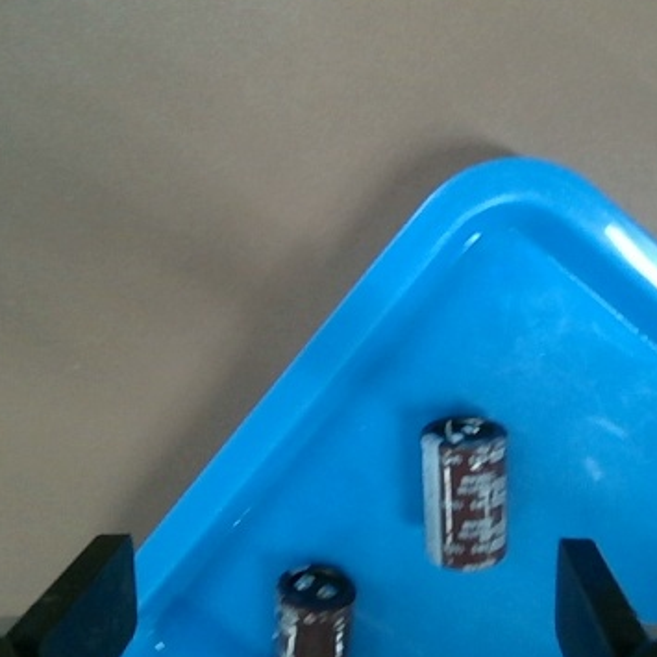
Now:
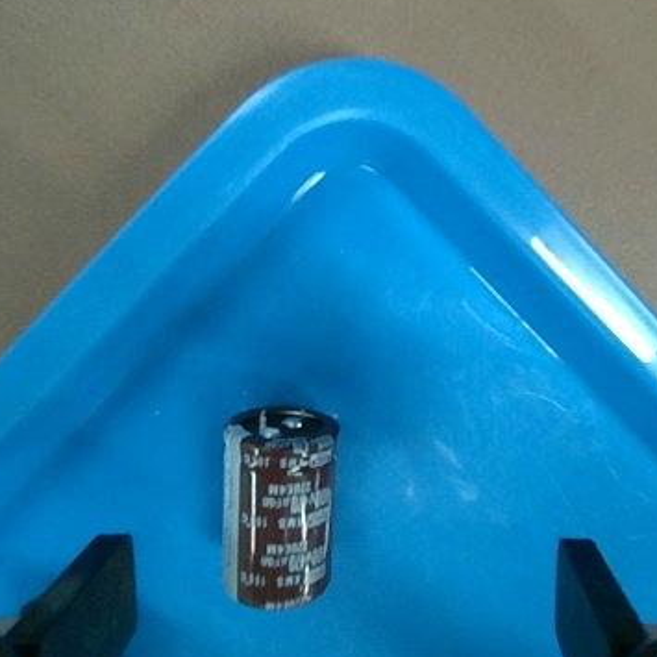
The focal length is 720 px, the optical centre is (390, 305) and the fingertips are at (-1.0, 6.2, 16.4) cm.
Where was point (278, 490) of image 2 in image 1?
[469, 480]
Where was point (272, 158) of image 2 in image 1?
[444, 241]
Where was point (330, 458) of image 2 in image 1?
[503, 454]
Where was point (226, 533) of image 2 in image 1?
[428, 516]
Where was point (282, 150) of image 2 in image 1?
[450, 235]
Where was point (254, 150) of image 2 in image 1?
[430, 238]
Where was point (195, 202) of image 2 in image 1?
[389, 280]
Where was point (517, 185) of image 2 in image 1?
[627, 232]
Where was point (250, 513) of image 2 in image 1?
[446, 499]
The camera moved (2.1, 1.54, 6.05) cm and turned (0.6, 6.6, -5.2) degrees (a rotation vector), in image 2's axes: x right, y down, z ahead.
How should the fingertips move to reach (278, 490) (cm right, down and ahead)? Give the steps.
In image 1: (469, 480)
Lens distortion: small
Corrected for the turn = (469, 480) rotated by (-0.6, -6.6, 5.2) degrees = (369, 490)
Disparity in x = 369 − 278 = 91 px
Pixels from centre = 369 − 390 = -21 px
Depth = (focal length × move right − pixels from centre × move ahead) / disparity = (720 × 2.1 − (-21) × 6.05) / 91 = (1512 − (-127.05)) / 91 = 1639.05 / 91 = 18.0 cm
Right of the camera = (x − centre x) × depth / focal length = (278 − 390) × 18.0 / 720 = -2.8 cm
Down from the camera = (y − centre y) × depth / focal length = (490 − 305) × 18.0 / 720 = 4.6 cm
Offset = (right, down, depth) − fingertips = (-2.8, 4.6, 18.0) − (-1.0, 6.2, 16.4) = (-1.8, -1.6, 1.6) cm
Between the fingers? no
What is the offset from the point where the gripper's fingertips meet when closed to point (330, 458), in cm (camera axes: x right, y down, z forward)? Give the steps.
In image 1: (503, 454)
Lens distortion: small
Corrected for the turn = (503, 454) rotated by (-0.6, -6.6, 5.2) degrees = (405, 466)
Disparity in x = 405 − 330 = 75 px
Pixels from centre = 405 − 390 = 15 px
Depth = (focal length × move right − pixels from centre × move ahead) / disparity = (720 × 2.1 − 15 × 6.05) / 75 = (1512 − 90.75) / 75 = 1421.25 / 75 = 18.9 cm
Right of the camera = (x − centre x) × depth / focal length = (330 − 390) × 18.9 / 720 = -1.6 cm
Down from the camera = (y − centre y) × depth / focal length = (458 − 305) × 18.9 / 720 = 4.0 cm
Offset = (right, down, depth) − fingertips = (-1.6, 4.0, 18.9) − (-1.0, 6.2, 16.4) = (-0.6, -2.2, 2.5) cm
Between the fingers? no
